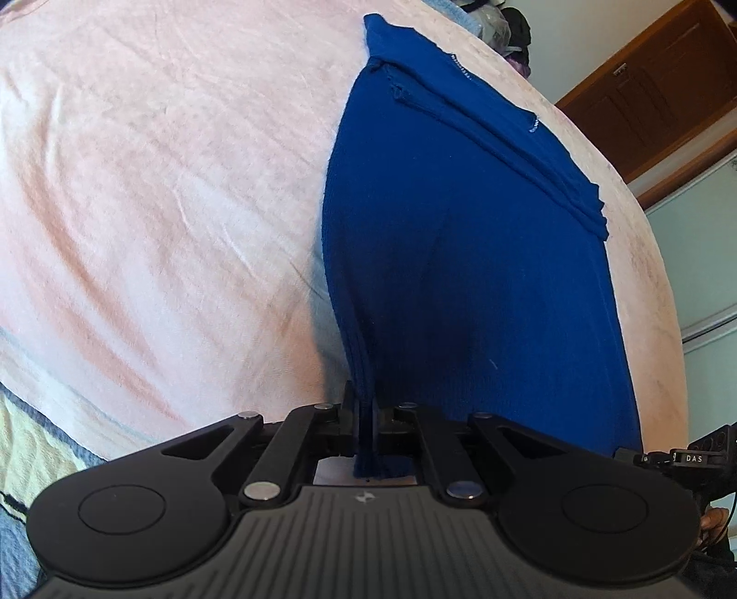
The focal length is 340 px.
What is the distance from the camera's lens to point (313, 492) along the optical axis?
5.9 centimetres

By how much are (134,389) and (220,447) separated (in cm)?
8.1

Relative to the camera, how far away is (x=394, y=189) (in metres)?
0.235

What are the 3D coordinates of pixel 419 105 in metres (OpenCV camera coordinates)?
(0.054, -0.198, 0.296)

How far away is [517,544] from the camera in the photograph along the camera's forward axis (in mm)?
42

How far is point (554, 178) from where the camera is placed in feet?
1.282

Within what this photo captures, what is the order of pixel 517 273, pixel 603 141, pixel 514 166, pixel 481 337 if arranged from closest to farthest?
pixel 481 337, pixel 517 273, pixel 514 166, pixel 603 141

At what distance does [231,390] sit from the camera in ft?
0.471

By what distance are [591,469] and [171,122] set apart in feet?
0.833

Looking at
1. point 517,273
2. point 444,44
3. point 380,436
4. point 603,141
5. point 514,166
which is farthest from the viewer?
point 603,141

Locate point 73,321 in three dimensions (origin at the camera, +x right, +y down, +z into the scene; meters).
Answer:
(-0.130, 0.007, 0.112)

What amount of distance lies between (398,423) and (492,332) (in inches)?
5.71

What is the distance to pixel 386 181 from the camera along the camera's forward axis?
0.768ft

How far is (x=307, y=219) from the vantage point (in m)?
0.194

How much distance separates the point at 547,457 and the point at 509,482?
0.017 m

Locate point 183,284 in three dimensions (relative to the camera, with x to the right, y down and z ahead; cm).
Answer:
(-8.5, -1.1, 14.6)

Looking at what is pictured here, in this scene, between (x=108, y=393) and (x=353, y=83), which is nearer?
(x=108, y=393)

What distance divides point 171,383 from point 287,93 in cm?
22.0

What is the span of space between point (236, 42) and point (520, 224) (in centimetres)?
31.6

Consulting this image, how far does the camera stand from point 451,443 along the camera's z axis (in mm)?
78

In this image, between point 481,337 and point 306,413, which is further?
point 481,337

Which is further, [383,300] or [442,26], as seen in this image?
[442,26]

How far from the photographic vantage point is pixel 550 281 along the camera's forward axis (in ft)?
0.972
